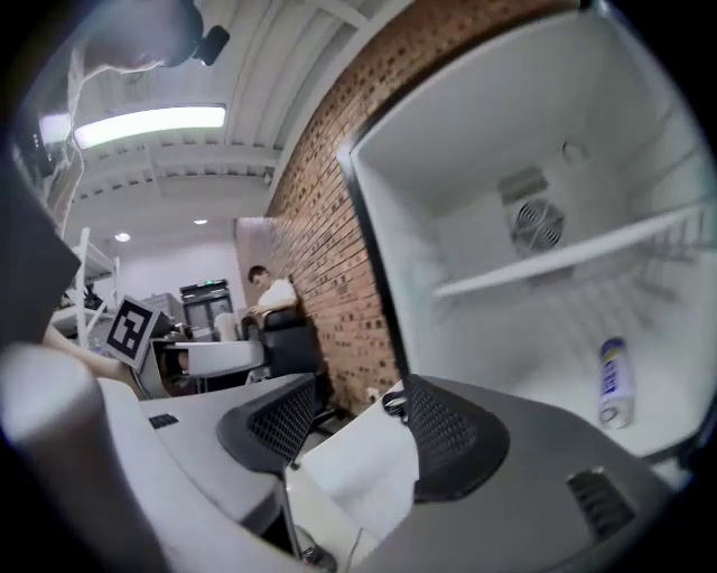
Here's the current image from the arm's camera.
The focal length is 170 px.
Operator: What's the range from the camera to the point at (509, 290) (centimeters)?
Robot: roughly 25.4 cm
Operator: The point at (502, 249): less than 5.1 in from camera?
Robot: no
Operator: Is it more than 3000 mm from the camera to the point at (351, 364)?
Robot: no
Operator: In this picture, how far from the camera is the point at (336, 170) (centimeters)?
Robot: roughly 91.3 cm
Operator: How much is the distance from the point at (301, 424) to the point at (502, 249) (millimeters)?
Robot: roughly 367 mm
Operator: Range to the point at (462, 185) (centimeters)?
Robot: roughly 27.0 cm
